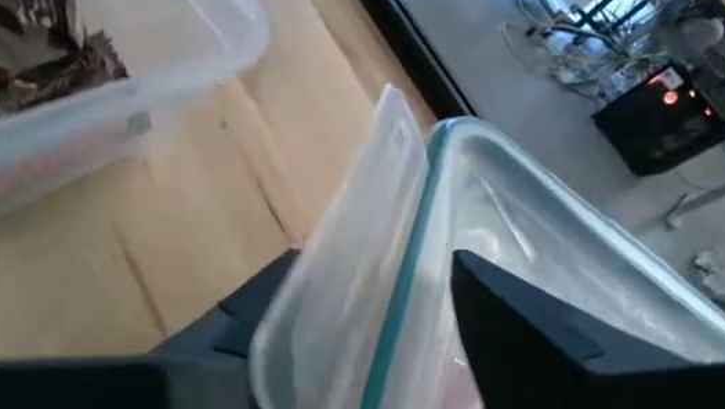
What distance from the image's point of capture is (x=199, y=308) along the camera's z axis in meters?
0.167

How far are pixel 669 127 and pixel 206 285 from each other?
3396mm

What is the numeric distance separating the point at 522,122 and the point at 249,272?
2.677 m

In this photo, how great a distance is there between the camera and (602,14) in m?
3.572

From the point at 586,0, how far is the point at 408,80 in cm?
423.9

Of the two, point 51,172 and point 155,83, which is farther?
point 155,83

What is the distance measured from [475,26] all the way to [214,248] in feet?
10.325

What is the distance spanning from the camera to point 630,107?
301.3 cm

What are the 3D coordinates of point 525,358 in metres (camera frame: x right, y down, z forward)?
(0.026, 0.025, 0.073)

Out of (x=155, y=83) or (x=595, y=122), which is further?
(x=595, y=122)

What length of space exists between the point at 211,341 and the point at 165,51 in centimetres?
19.7

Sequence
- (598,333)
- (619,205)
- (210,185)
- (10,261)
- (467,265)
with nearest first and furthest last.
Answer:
(598,333) → (467,265) → (10,261) → (210,185) → (619,205)

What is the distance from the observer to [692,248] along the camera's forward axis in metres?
2.862

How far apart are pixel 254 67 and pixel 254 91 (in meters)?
0.019

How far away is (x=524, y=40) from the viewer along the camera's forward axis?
3306mm

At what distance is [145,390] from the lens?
0.036m

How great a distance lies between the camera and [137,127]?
18.8cm

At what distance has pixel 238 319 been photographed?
0.070 metres

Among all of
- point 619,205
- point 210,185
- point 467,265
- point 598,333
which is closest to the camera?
point 598,333

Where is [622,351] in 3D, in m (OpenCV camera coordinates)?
(0.035, 0.020, 0.062)

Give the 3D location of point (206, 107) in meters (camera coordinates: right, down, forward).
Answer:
(-0.076, -0.048, 0.214)

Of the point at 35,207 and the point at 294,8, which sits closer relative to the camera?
the point at 35,207

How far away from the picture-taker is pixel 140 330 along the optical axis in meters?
0.151
